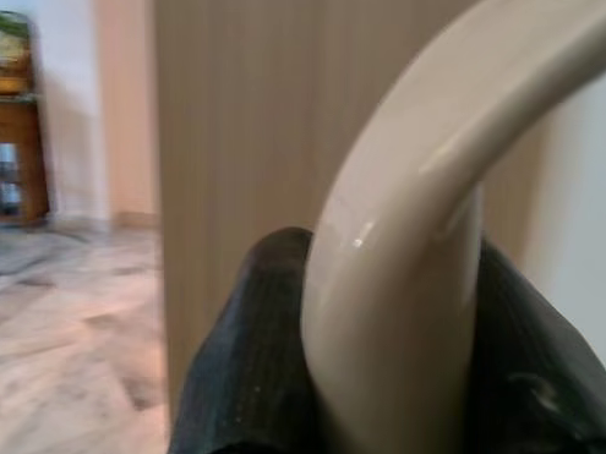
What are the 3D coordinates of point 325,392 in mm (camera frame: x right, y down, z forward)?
(3, 20, 61)

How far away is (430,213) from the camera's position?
0.222 feet

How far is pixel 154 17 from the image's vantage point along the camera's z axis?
556mm

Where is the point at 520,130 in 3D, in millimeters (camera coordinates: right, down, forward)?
(29, -13, 66)

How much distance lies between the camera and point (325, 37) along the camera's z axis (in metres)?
0.533

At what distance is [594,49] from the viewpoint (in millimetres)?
63

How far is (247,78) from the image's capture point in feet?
1.829

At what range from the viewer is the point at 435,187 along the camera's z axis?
2.64 inches

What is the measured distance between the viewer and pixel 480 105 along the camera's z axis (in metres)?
0.066

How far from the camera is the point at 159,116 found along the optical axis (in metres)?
0.597

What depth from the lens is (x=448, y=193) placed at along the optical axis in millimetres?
67

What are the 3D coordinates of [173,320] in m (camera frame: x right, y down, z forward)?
(-0.184, 0.132, 0.701)
